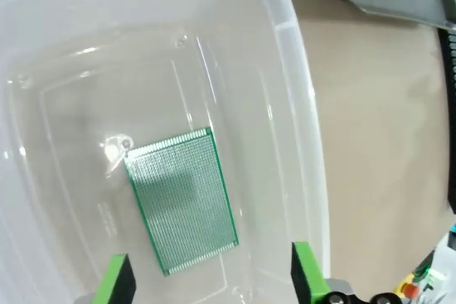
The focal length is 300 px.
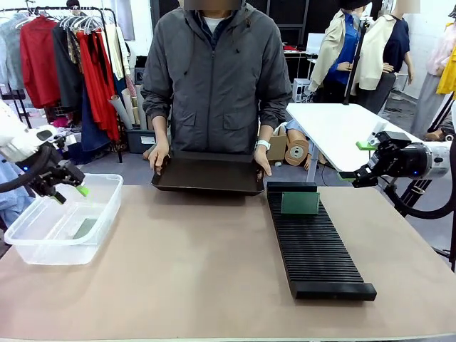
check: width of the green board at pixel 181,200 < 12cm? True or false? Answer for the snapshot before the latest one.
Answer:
true
